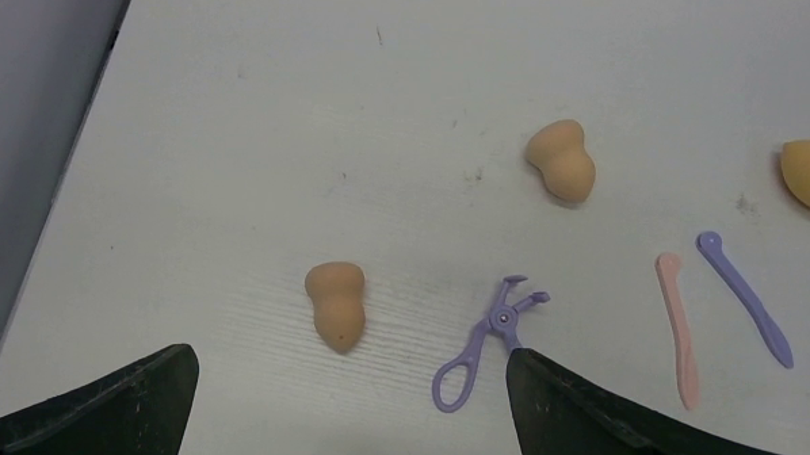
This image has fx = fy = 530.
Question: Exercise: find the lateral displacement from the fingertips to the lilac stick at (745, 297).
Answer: 26.2 cm to the right

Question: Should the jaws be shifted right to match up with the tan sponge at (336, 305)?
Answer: nope

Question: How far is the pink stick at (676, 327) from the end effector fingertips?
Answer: 29.3 cm

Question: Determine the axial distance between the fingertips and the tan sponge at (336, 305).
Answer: 12.2 cm

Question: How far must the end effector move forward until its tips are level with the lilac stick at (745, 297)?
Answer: 14.8 cm

